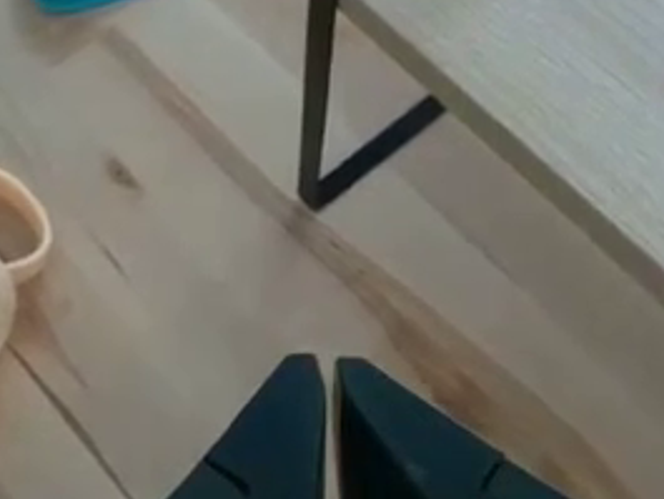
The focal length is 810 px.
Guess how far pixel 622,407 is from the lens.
0.333 m
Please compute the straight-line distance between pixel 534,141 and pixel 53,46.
0.267 m
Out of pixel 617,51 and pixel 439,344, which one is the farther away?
pixel 439,344
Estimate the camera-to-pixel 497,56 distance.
0.217 m
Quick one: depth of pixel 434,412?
0.090 m
